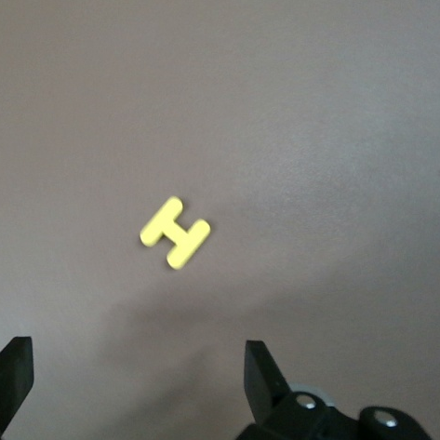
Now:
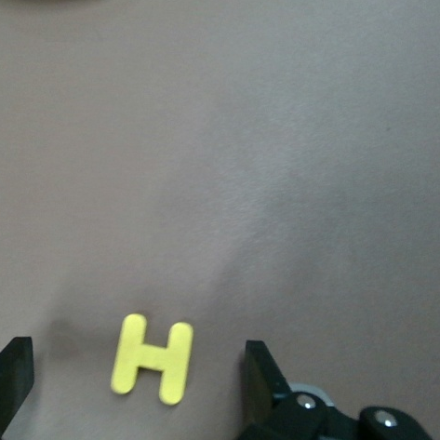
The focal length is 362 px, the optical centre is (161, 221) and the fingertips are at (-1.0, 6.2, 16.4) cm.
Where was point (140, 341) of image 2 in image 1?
[172, 218]
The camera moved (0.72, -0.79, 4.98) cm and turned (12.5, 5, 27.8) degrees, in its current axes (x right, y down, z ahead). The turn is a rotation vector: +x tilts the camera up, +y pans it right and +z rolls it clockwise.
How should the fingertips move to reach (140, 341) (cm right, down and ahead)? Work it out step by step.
Match in image 1: (172, 218)
Lens distortion: small
With the camera's turn undone = (172, 218) rotated by (-12.5, -5, -27.8) degrees = (158, 298)
Parallax in y = 298 - 341 = -43 px
Pixels from centre = 298 - 221 = 77 px
Depth = (focal length * move down - pixels from centre * move ahead) / parallax = (362 * (-0.79) - 77 * 4.98) / (-43) = (-285.98 - 383.46) / (-43) = -669.44 / (-43) = 15.6 cm
Right of the camera = (x - centre x) * depth / focal length = (140 - 161) * 15.6 / 362 = -0.9 cm
Down from the camera = (y - centre y) * depth / focal length = (341 - 221) * 15.6 / 362 = 5.2 cm
Offset = (right, down, depth) - fingertips = (-0.9, 5.2, 15.6) - (-1.0, 6.2, 16.4) = (0.1, -1.0, -0.8) cm
Would the fingertips close on that exact spot? maybe
